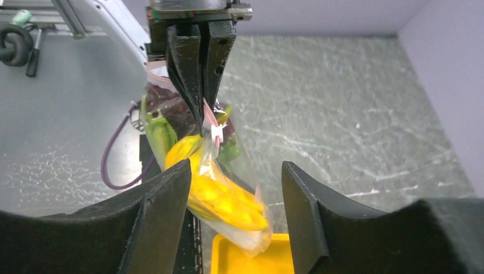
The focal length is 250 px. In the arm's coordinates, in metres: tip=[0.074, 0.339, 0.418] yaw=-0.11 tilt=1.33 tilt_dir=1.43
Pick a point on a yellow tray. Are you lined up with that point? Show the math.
Yellow tray: pixel (230, 262)
Where the gripper would land if it went straight down: (220, 231)
Error right in the picture ≈ 0.023 m
Error up in the picture ≈ -0.058 m
Picture right, in the arm's axes = (cos(yaw), sin(yaw)) = (cos(-0.11), sin(-0.11)) = (0.994, -0.110)
Picture up, in the arm's axes = (-sin(yaw), cos(yaw)) = (0.110, 0.994)
Move = error right * picture right + error up * picture up = 0.023 * (0.994, -0.110) + (-0.058) * (0.110, 0.994) = (0.016, -0.060) m
Goal = tip + move = (0.074, 0.339) + (0.016, -0.060) = (0.090, 0.279) m
Length of the move = sqrt(0.016^2 + (-0.060)^2) = 0.062 m
Lined up (within 0.02 m)? 0.062 >= 0.02, so no
